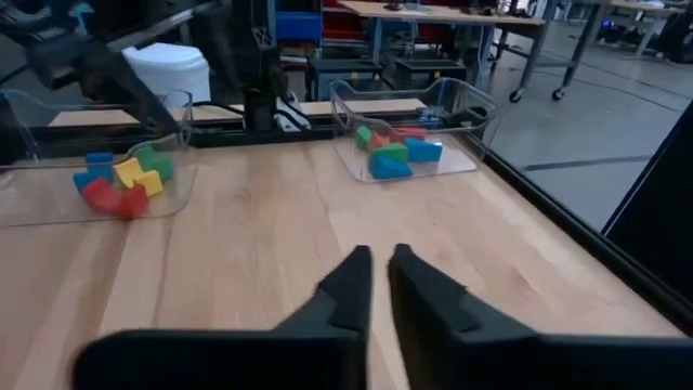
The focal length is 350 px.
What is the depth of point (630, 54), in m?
4.988
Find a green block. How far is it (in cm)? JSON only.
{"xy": [393, 151], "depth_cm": 55.2}
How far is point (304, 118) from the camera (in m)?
0.631
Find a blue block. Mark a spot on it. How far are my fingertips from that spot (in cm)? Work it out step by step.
Where the fingertips would meet: at (383, 256), depth ≈ 10.9 cm
Blue block: at (425, 151), depth ≈ 57.1 cm
Ahead = object depth − fingertip depth = 57.1 − 10.9 = 46.2 cm
Right of the fingertips ≈ 11.3 cm
Down from the fingertips ≈ -9.2 cm
Distance = √(ahead² + right² + down²) = √(46.2² + 11.3² + (-9.2)²) = 48.4 cm
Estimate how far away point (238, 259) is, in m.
0.383
